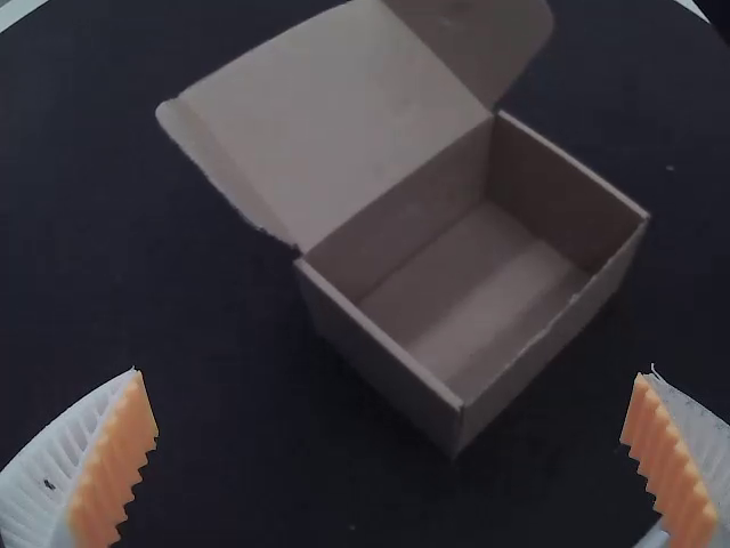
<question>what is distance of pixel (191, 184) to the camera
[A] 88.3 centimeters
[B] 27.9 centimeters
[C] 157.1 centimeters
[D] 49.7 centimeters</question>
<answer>D</answer>
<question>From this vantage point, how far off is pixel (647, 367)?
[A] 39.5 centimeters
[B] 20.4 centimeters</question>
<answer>A</answer>
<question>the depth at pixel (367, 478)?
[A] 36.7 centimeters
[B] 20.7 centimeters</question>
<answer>A</answer>
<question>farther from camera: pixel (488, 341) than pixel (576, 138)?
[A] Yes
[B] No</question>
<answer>B</answer>
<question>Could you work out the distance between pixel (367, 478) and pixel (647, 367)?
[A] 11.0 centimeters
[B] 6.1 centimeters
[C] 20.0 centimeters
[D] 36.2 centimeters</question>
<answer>C</answer>
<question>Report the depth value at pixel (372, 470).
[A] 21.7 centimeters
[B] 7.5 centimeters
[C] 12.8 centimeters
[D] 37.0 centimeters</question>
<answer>D</answer>
